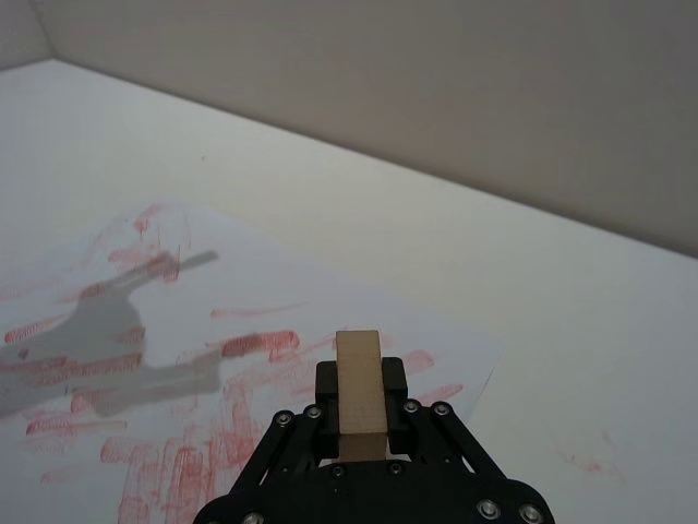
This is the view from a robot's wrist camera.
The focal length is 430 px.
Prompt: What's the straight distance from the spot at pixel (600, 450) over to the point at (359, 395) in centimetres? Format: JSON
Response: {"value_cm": 12.8}

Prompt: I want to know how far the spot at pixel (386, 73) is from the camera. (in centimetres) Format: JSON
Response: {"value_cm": 34.6}

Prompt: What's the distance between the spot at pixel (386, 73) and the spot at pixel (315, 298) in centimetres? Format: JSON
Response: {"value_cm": 19.9}

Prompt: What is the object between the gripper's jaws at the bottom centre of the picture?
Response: A light wooden block

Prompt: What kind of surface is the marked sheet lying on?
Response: It is lying on a plain white, flat surface.

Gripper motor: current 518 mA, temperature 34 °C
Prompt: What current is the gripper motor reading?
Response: The gripper motor current reads 518 mA.

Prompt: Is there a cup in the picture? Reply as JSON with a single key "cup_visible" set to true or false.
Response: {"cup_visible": false}

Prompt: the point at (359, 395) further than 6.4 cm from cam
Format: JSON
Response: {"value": true}

